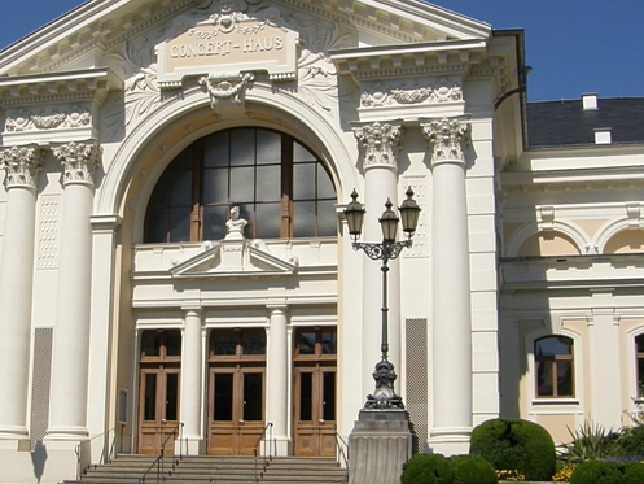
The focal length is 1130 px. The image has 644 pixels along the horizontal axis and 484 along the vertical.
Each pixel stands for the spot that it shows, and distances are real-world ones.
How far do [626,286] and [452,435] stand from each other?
9.33 m

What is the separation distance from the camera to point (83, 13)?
106 ft

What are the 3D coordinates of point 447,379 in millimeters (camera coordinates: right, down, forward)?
(3129, 3427, 28327)

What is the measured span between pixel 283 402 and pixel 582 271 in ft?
34.0

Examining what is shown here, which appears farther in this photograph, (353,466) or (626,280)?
(626,280)

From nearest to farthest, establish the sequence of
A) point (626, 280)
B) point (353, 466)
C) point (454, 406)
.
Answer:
point (353, 466), point (454, 406), point (626, 280)

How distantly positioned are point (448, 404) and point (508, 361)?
19.4 ft

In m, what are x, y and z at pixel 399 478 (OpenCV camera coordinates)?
(1.53, 4.65, 22.35)

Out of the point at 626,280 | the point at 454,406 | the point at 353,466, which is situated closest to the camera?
the point at 353,466

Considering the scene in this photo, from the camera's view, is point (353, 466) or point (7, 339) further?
point (7, 339)

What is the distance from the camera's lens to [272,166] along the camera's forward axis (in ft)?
107

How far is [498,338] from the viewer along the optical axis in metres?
29.2

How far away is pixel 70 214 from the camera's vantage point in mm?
31369

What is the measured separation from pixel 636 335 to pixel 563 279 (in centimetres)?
270

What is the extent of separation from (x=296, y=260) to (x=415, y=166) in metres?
4.26

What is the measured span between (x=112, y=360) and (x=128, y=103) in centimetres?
739

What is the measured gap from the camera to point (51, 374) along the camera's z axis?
30574mm

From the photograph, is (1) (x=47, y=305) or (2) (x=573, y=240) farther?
(2) (x=573, y=240)

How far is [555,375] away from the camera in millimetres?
34343

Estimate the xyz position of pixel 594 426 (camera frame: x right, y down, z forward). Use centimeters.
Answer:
(789, 534, 3317)

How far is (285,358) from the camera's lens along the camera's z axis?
1220 inches

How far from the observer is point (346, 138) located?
3070 centimetres

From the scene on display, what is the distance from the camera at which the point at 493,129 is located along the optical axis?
30426 mm
